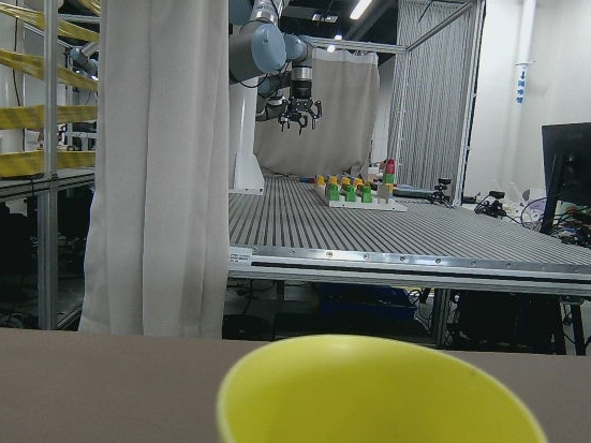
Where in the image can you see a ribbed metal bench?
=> x=400, y=235
